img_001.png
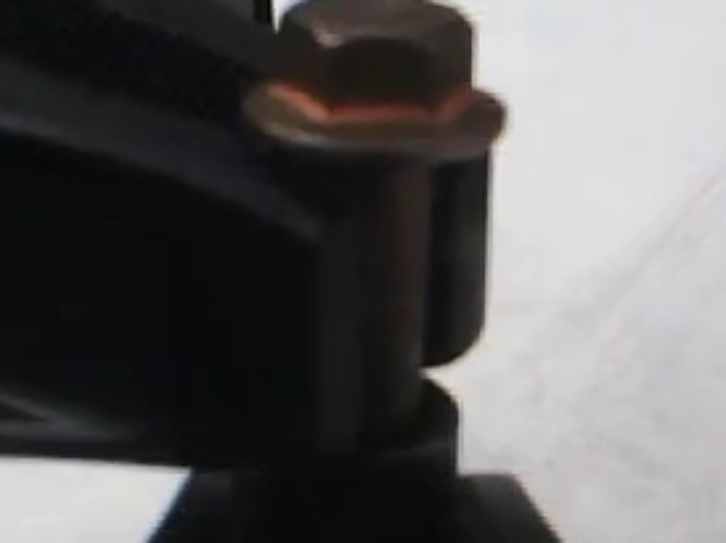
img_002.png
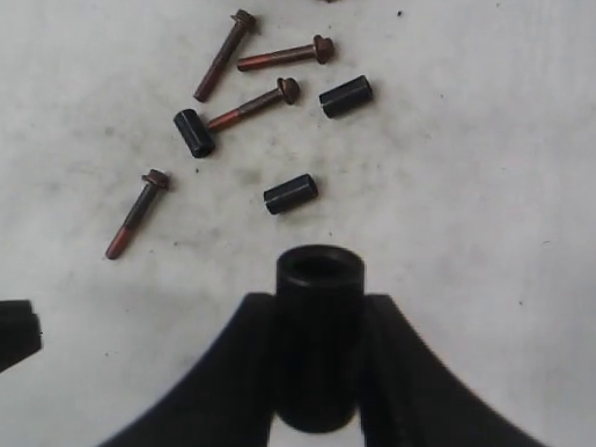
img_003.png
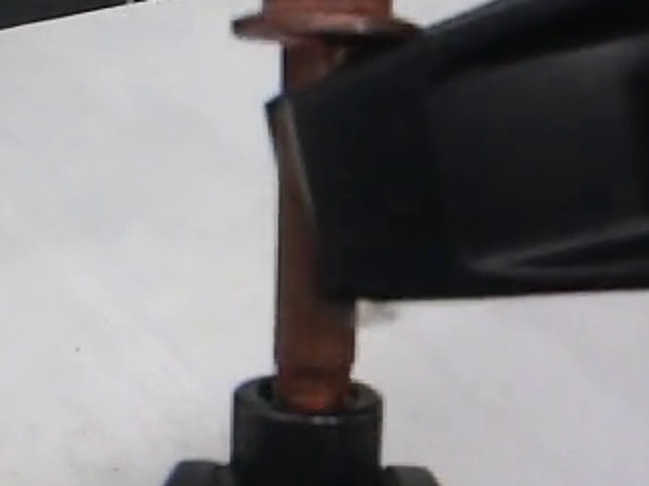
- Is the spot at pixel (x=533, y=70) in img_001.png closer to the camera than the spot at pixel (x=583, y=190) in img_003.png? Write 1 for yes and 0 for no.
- 0
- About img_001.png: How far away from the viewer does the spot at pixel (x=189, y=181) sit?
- 0.091 m
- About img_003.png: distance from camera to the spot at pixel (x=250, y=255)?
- 0.583 m
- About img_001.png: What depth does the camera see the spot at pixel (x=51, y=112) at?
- 0.097 m
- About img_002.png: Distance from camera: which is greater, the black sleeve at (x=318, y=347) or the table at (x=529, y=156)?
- the table
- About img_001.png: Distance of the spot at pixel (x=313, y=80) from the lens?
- 0.093 m
